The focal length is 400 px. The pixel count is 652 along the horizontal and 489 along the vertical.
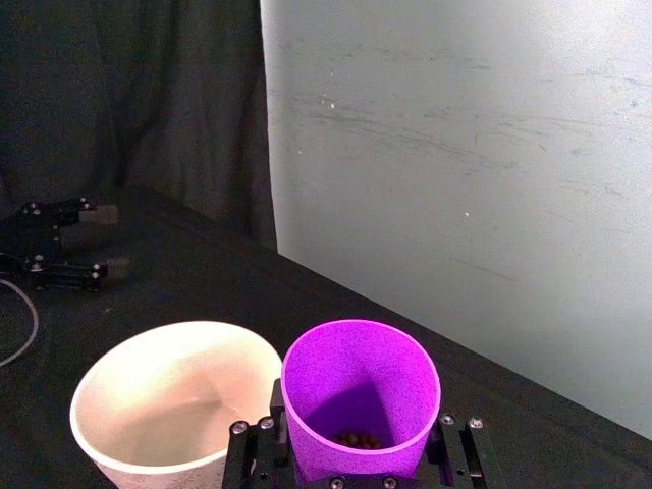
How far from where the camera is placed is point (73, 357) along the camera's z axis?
394mm

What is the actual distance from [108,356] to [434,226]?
1.968ft

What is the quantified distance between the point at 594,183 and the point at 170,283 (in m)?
0.602

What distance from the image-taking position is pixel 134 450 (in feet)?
0.941

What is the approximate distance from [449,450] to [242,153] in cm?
82.9

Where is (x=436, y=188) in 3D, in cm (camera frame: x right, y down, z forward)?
(20.1, -10.1, 72.5)

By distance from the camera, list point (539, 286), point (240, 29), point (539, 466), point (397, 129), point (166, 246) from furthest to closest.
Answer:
point (240, 29) → point (397, 129) → point (539, 286) → point (166, 246) → point (539, 466)

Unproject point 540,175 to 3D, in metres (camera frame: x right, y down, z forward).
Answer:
(0.328, -0.106, 0.607)

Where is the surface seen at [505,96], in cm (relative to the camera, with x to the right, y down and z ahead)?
(27.5, -22.7, 60.7)

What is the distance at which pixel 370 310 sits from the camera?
18.99 inches

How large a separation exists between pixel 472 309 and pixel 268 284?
0.422 metres

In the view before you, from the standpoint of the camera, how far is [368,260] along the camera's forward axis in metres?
0.881

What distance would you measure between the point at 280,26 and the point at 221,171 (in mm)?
336

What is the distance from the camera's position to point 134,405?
11.81 inches

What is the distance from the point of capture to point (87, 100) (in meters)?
0.749

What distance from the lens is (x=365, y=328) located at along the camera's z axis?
156 millimetres

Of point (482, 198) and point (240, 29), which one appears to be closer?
point (482, 198)

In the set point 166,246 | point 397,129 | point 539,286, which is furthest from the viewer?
point 397,129

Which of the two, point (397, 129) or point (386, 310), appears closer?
point (386, 310)

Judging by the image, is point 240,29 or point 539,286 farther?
point 240,29

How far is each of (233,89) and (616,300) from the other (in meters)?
0.789

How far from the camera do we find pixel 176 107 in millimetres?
839

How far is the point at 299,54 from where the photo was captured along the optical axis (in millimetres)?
842
